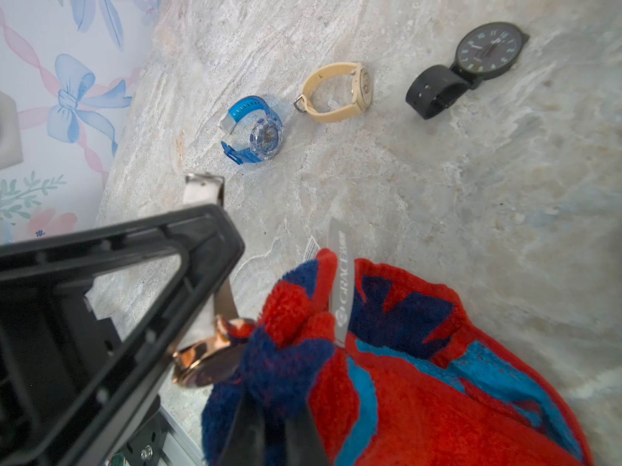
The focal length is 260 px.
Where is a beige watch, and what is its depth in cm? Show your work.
Location: (335, 70)
Opposite edges: (294, 105), (371, 81)
Size in the image = √((371 − 294)² + (105 − 81)²) = 81 px
True size ≈ 8.1 cm
Distance = focal length × true size ÷ size in the image = 260 × 8.1 ÷ 81 = 26.0 cm
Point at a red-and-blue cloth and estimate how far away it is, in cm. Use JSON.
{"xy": [488, 408], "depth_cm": 12.3}
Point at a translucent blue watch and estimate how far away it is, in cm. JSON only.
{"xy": [265, 138], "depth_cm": 27.3}
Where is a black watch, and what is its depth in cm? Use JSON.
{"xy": [488, 49], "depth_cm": 19.0}
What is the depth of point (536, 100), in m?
0.18
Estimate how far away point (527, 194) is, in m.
0.17
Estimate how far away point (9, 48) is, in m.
0.42
